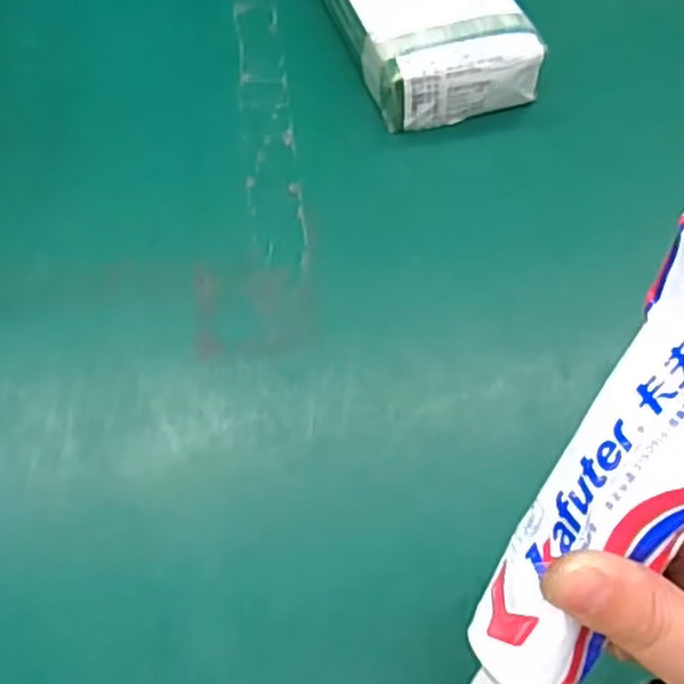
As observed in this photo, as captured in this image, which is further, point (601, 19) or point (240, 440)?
point (601, 19)

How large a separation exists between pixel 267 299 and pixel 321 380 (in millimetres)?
57

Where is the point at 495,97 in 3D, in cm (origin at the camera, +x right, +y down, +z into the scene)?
(9.4, -15.0, 49.2)

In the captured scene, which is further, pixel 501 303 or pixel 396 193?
pixel 396 193

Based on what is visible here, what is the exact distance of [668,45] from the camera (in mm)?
548

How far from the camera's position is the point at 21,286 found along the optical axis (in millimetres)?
442

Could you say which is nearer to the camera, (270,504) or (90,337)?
(270,504)

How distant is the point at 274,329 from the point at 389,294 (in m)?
0.06

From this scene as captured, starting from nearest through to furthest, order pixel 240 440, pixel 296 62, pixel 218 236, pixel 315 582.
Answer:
pixel 315 582 → pixel 240 440 → pixel 218 236 → pixel 296 62

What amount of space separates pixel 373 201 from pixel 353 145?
0.05 metres

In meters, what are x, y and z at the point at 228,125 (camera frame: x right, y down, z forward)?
(-0.068, -0.132, 0.507)

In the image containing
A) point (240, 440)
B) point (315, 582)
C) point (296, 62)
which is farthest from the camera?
point (296, 62)

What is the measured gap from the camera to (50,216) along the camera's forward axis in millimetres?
468

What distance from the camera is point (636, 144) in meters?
0.49

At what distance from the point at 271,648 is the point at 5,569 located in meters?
0.11

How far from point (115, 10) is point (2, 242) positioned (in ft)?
0.67

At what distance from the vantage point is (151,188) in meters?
0.48

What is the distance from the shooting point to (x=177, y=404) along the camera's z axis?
0.40 metres

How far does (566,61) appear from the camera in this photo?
53.6cm

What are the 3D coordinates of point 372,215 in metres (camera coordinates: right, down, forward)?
(0.018, -0.072, 0.464)

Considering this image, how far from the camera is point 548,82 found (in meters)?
0.53

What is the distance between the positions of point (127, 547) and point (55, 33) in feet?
1.17

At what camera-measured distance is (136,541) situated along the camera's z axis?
36.3cm
